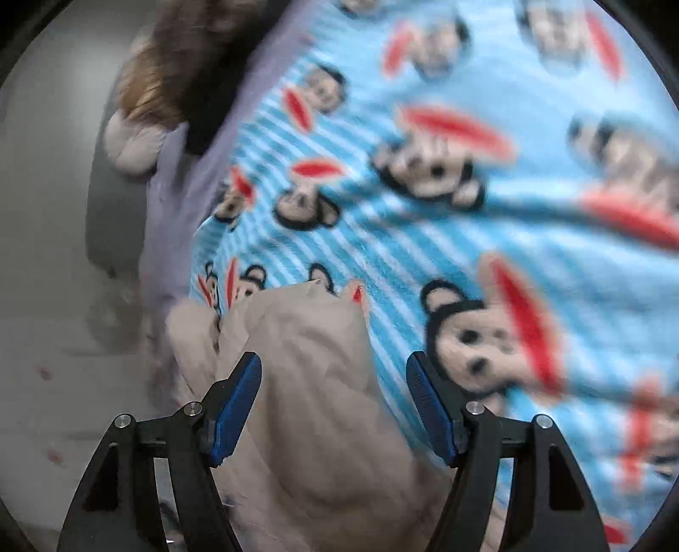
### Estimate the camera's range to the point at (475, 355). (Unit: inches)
Its depth is about 4.4 inches.

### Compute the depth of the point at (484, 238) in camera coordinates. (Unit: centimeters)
Approximately 11.1 centimeters.

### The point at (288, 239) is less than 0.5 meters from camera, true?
yes

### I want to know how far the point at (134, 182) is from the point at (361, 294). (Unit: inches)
Best guess: 56.8 inches.

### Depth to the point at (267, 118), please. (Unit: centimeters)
23.0 centimeters from the camera.

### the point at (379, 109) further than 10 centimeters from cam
yes

